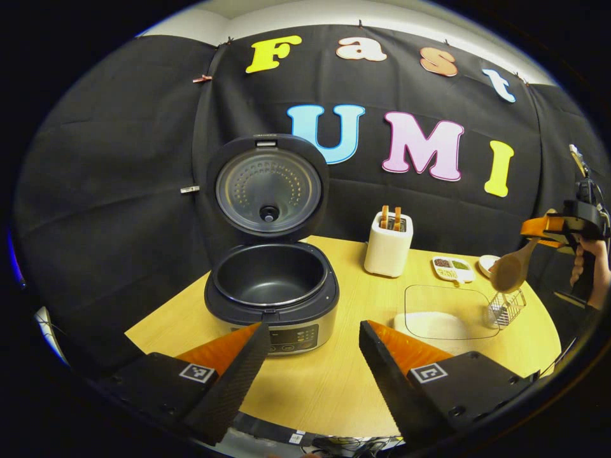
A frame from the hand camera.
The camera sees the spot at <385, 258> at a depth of 554 millimetres.
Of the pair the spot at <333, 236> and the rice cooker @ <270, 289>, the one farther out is the spot at <333, 236>.
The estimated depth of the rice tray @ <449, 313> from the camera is 382 millimetres.
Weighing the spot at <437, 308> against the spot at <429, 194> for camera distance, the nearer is the spot at <437, 308>.
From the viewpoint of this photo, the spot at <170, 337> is 314 millimetres away.
